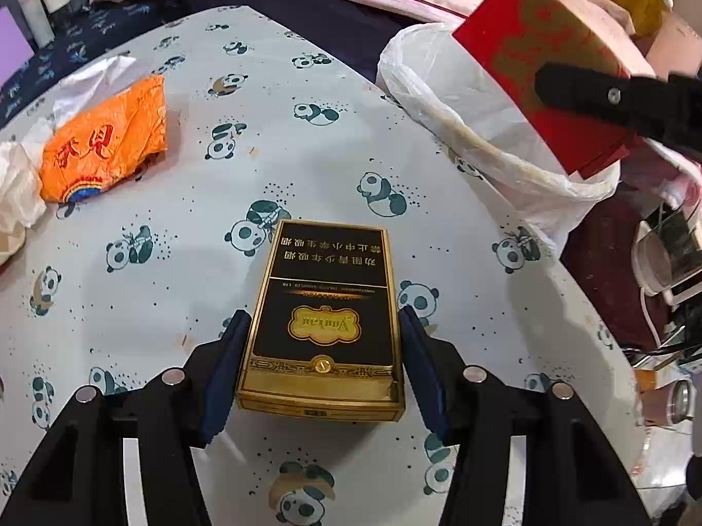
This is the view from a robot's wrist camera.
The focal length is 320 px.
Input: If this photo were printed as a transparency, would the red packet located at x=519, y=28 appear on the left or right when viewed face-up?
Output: right
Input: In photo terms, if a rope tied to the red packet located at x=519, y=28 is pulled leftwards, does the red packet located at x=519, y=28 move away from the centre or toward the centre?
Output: toward the centre
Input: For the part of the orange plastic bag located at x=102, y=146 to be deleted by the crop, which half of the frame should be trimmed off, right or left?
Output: left
